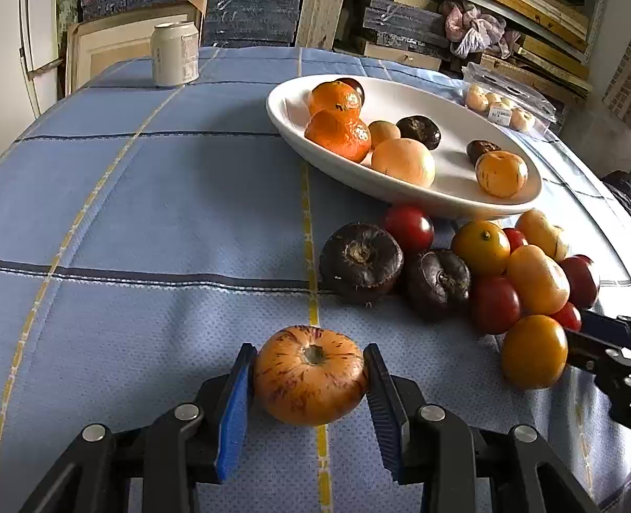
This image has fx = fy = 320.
Operator: Work out how far the spot at column 277, row 401 is from the camera's viewpoint. No need to be exact. Tell me briefly.
Robot: Depth: 0.10m.
Operator: How far off is the spot at column 452, row 42 from whoever took this picture? No need to be exact. Tell me briefly.
Robot: Maybe 1.06m.
Operator: I want to know how far the spot at column 528, row 91 is from the camera. No need to be exact. Tell me briefly.
Robot: 0.42m, roughly.
Operator: So how far away from us is the spot at column 361, row 317 in this picture? No need to be exact. Tell me briefly.
Robot: 0.16m from the camera.
Operator: From the camera, how far is the spot at column 468, row 291? No need to be exact. Tell me briefly.
Robot: Somewhere near 0.15m.
Operator: In this picture, how far from the camera is the spot at column 492, row 311? No need to be exact. Tell me briefly.
Robot: Around 0.15m.
